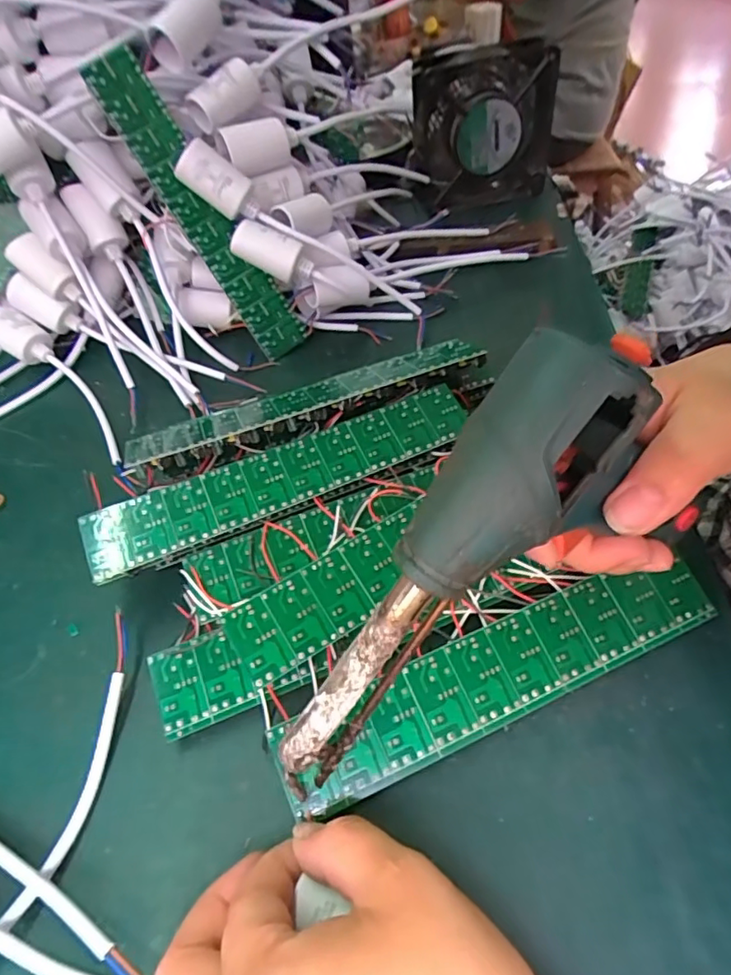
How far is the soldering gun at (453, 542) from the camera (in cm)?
17.9
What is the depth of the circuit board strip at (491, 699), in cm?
23.9
